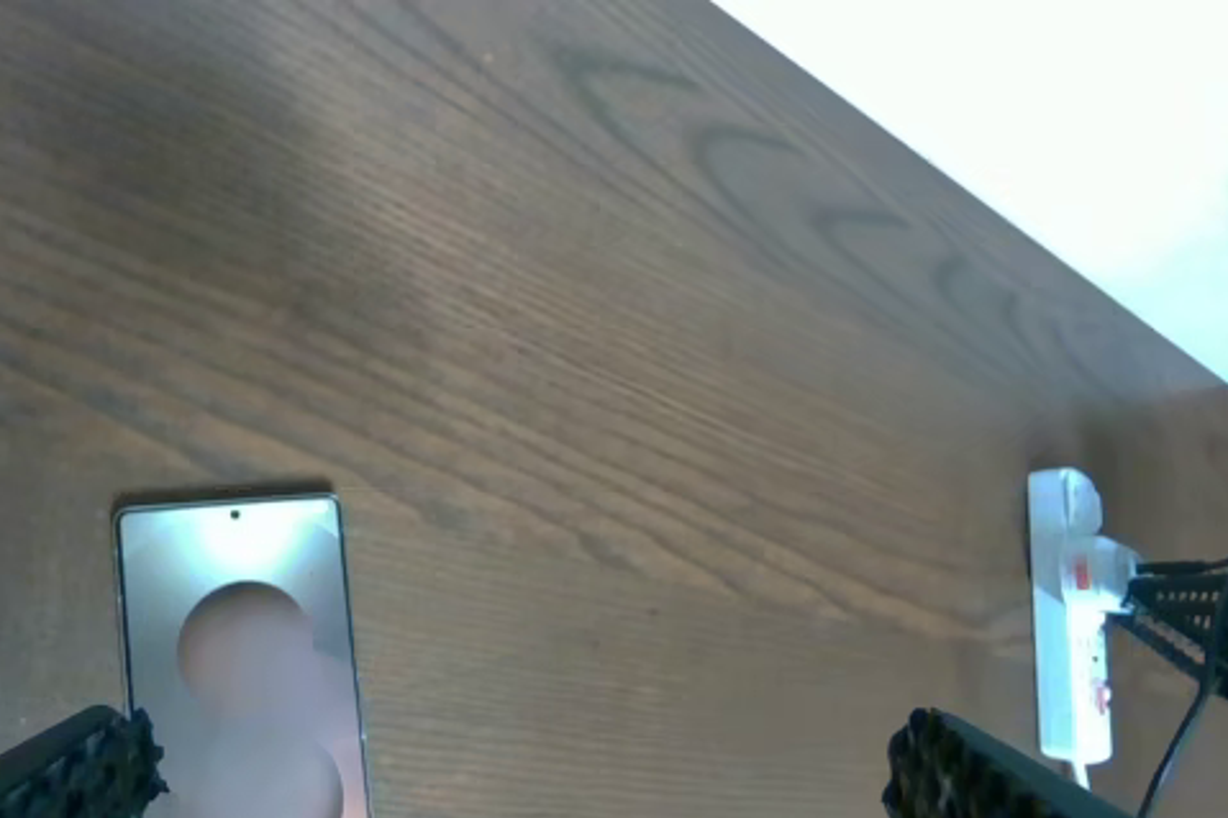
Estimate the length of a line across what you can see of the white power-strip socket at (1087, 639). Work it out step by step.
Physical size ≈ 20.4 cm
Edges: (1079, 474), (1093, 763)
Size in the image = √((1093 - 1079)² + (763 - 474)²) = 289 px
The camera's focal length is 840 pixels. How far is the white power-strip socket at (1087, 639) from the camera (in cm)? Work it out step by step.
Distance from the camera = focal length × physical size / size in the image = 840 × 20.4 / 289 = 59.3 cm
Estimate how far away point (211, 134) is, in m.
0.317
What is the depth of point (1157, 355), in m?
0.820
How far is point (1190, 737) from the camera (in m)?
0.717
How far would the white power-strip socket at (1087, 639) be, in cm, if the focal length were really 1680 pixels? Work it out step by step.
Distance from the camera = focal length × physical size / size in the image = 1680 × 20.4 / 289 = 118.6 cm
